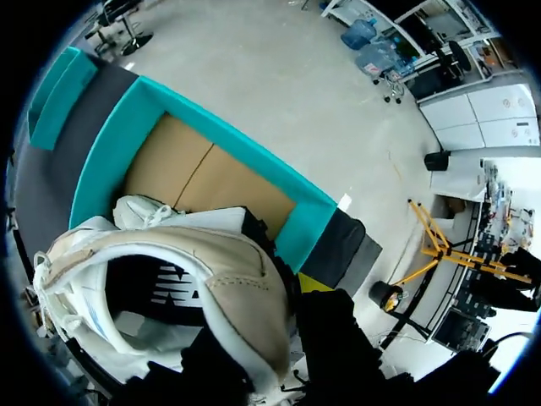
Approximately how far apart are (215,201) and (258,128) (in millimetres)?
928

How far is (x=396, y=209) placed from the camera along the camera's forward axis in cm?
146.9

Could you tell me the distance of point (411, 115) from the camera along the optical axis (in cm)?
149.8

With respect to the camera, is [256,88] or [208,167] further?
[256,88]

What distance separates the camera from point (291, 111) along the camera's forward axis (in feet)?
3.739

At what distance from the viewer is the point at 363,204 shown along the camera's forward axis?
135.2cm

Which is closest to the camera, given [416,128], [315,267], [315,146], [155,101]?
[155,101]

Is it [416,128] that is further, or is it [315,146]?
[416,128]

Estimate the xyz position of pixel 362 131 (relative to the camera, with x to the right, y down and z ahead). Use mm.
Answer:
(680, -655, 1308)

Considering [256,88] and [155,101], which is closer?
[155,101]

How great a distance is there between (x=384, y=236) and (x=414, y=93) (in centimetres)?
192.5

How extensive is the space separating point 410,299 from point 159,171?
2851 mm

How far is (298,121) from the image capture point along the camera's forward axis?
3.808ft

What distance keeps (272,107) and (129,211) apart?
1.148 meters

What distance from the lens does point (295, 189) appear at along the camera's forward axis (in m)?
0.279

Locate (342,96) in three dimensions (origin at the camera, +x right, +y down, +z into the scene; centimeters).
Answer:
(51.6, -96.1, 123.9)

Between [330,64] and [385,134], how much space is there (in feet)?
2.748

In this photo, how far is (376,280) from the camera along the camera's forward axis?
148.3 cm

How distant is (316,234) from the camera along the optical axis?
0.801 feet

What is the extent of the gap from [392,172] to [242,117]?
4.556ft

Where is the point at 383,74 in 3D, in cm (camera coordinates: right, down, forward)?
(108.1, -143.1, 126.7)

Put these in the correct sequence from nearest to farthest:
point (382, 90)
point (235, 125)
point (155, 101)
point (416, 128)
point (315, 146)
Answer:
point (155, 101) → point (235, 125) → point (315, 146) → point (382, 90) → point (416, 128)

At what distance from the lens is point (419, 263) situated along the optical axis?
5.557 feet
